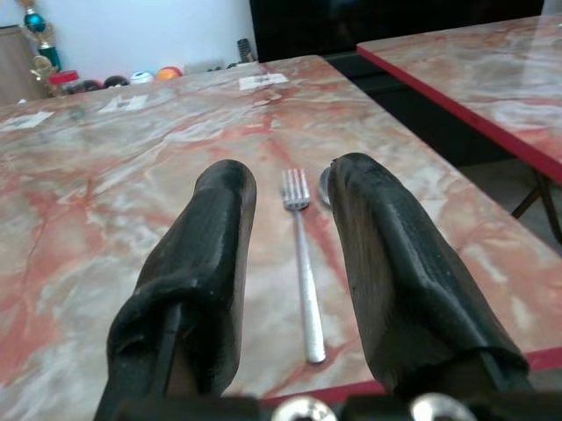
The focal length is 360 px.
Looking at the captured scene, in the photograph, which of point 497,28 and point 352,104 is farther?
point 497,28

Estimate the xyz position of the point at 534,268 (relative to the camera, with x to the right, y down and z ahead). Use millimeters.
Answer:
(166, 39, 231)

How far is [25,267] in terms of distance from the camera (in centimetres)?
30.4

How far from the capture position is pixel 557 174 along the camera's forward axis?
31.9cm

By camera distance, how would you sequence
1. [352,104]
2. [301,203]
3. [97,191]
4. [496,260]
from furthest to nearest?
1. [352,104]
2. [97,191]
3. [301,203]
4. [496,260]

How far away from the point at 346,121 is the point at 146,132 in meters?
0.318

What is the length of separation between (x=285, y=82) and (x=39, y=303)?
60.4 cm

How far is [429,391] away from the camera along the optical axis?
7.3cm

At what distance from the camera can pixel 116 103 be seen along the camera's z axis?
30.96 inches

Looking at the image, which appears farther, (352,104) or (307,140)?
(352,104)

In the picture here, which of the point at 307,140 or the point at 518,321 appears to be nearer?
the point at 518,321

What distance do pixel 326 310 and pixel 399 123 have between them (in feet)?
1.069

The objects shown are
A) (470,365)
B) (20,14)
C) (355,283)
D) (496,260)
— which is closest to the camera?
(470,365)

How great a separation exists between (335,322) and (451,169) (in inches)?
8.58

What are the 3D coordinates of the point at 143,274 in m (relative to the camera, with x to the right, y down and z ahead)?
(-0.027, 0.013, 0.071)

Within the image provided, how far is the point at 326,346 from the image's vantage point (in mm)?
202

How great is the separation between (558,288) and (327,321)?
14.2 cm

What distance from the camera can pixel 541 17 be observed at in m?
0.910

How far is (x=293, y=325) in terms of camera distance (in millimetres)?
217

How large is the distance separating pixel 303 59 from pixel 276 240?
74.6 centimetres

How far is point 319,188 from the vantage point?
0.348 m

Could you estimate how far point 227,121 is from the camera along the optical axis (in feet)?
1.846

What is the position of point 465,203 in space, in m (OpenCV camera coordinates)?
(0.157, -0.005, 0.299)
